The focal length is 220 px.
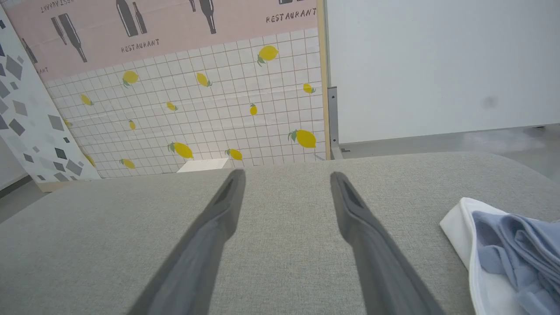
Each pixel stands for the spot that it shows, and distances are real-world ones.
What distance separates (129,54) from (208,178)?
773 millimetres

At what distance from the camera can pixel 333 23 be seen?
2.929 feet

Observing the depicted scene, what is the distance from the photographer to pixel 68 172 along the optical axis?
4.066 ft

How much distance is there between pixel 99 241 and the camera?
1.040 ft

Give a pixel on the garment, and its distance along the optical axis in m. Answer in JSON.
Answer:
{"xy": [507, 245], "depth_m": 0.185}

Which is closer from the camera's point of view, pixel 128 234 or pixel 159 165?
pixel 128 234

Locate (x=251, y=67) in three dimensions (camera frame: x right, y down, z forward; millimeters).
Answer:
(-113, -346, 837)

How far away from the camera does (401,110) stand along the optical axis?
1.024 metres

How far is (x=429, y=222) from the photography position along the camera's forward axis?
259 millimetres

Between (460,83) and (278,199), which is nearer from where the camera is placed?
(278,199)

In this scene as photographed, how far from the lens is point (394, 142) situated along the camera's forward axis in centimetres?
110.3

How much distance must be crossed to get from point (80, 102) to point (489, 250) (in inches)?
56.41

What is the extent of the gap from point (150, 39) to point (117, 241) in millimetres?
821

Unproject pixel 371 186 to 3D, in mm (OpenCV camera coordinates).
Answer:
(142, 46, 338)

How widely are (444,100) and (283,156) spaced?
0.782 m

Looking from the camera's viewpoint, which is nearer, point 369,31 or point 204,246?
point 204,246

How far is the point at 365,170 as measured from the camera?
38.6 cm

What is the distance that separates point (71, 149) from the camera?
1138 mm
